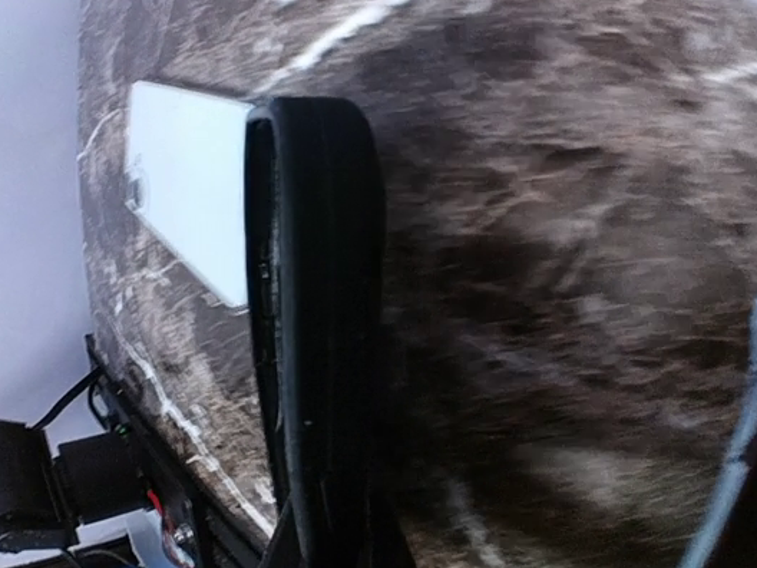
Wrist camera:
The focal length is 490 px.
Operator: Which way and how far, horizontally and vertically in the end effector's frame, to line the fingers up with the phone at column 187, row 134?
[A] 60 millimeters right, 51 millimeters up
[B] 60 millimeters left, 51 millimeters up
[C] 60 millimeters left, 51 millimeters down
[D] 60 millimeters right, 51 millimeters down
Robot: B
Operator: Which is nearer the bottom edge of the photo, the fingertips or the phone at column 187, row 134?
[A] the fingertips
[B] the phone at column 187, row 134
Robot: A
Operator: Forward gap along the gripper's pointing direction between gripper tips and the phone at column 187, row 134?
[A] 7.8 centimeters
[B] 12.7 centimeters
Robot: B
